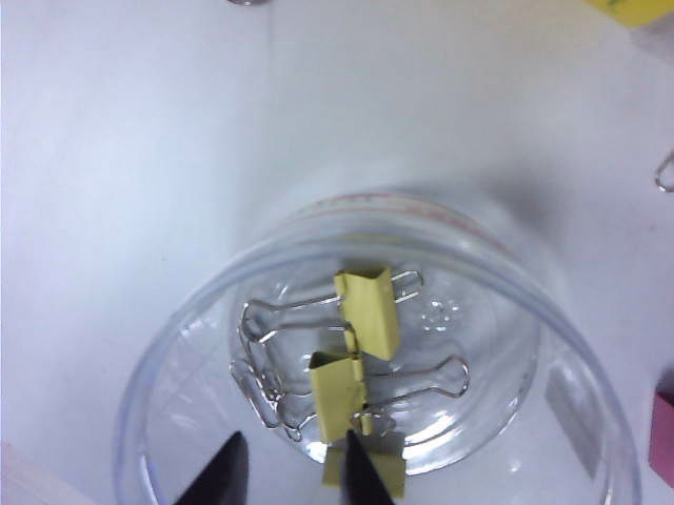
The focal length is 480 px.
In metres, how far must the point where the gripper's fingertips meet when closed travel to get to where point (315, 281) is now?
0.063

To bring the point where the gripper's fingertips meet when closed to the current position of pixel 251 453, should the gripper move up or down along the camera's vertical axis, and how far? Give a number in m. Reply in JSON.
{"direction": "down", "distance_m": 0.035}

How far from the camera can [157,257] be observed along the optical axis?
0.157 m

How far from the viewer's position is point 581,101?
0.130 meters

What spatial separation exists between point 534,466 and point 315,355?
0.264ft

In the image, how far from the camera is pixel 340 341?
0.511 ft

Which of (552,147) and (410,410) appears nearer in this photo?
(552,147)

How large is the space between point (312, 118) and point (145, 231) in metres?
0.065

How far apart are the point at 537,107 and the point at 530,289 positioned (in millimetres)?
52

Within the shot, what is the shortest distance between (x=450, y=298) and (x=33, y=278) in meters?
0.140

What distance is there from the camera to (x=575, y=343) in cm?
14.6

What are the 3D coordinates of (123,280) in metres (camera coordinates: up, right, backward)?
(-0.010, -0.073, -0.160)

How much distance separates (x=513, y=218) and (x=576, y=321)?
3.7 centimetres

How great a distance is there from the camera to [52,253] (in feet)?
0.528

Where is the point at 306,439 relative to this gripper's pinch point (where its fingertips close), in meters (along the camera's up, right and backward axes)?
(-0.028, -0.004, -0.071)

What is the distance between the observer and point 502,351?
0.150 metres

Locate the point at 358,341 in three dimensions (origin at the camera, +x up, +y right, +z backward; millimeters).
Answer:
(-28, 5, -147)

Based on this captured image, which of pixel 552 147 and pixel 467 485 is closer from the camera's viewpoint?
pixel 552 147

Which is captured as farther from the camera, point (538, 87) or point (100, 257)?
point (100, 257)

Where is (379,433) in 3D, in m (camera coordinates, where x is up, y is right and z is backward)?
(-0.061, 0.012, -0.159)

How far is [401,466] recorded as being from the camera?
157 millimetres

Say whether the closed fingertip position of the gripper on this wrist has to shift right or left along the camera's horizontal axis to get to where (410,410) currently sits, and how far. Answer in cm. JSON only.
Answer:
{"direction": "right", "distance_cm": 3.1}

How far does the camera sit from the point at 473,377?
0.502 feet

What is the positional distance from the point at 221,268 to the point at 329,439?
2.49 inches

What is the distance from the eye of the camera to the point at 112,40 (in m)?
0.141
